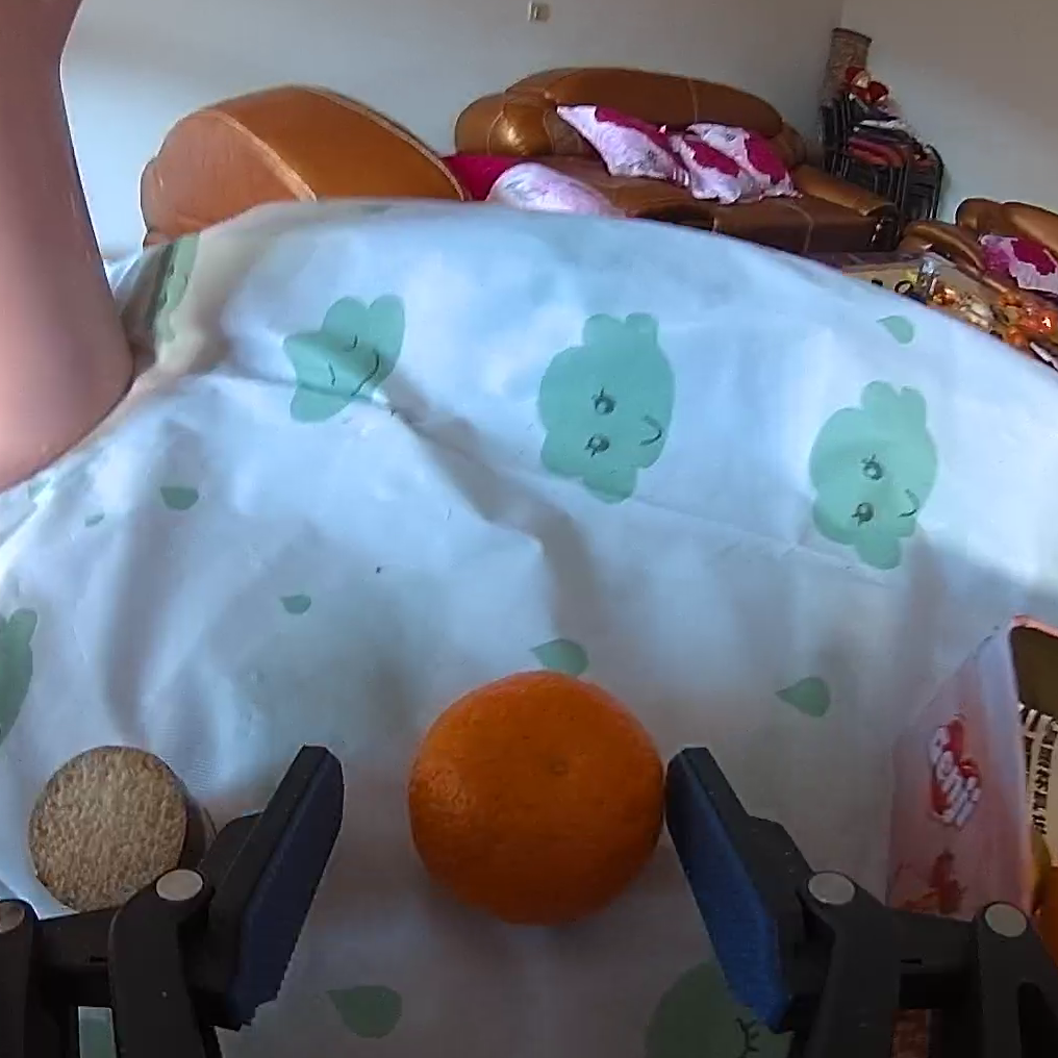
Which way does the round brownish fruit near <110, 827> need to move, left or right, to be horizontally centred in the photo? right
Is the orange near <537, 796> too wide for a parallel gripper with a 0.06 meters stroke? nope
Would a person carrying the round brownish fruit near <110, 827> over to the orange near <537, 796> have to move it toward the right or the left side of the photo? right
